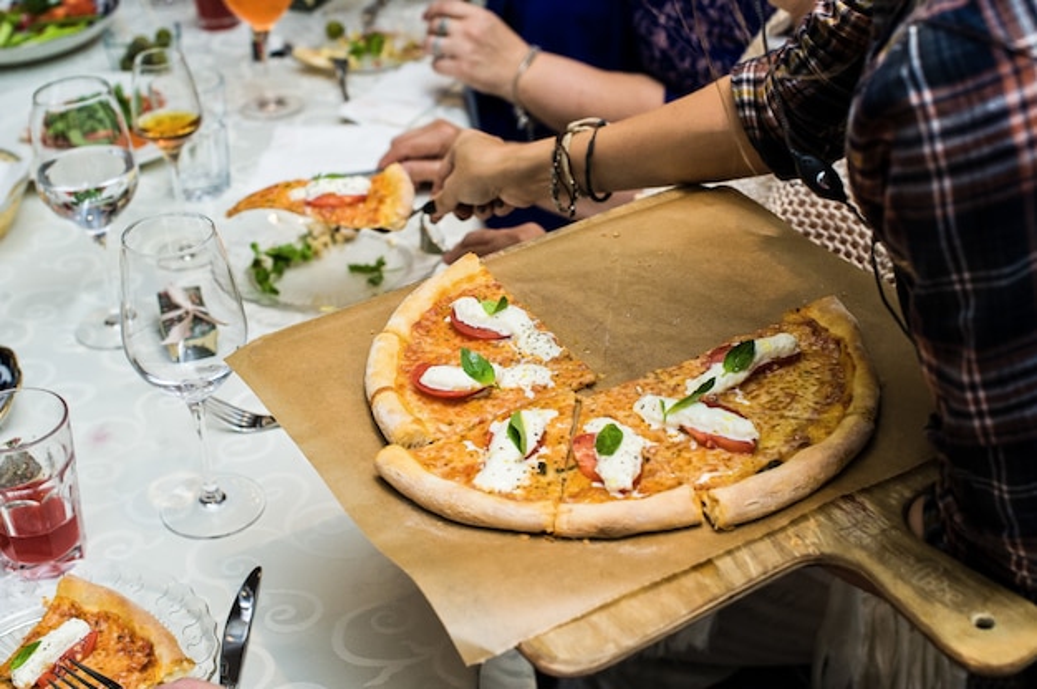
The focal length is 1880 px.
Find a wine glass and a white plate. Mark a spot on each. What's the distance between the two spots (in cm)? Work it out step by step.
Wine glass: at (188, 351), depth ≈ 121.5 cm
White plate: at (318, 272), depth ≈ 149.3 cm
Difference in the image plane ≈ 8.3 cm
Depth difference = 149.3 - 121.5 = 27.8 cm
Distance = √(difference in the image plane² + depth difference²) = √(8.3² + 27.8²) = 29.0 cm
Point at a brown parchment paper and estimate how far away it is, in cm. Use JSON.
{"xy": [618, 333], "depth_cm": 128.0}
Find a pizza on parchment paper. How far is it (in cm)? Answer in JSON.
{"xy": [613, 434], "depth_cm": 115.3}
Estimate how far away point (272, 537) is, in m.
1.24
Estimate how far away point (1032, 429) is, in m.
0.98
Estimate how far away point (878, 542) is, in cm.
107.8
